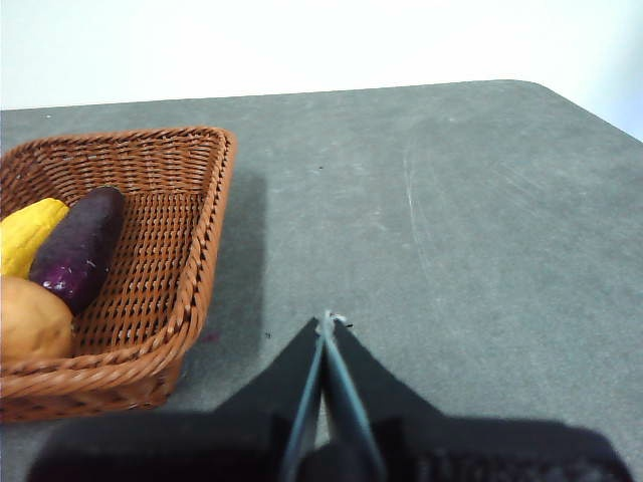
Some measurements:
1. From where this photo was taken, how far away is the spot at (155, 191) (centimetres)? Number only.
42.6
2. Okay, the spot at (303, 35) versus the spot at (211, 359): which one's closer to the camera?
spot at (211, 359)
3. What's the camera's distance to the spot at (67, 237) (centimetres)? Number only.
30.5
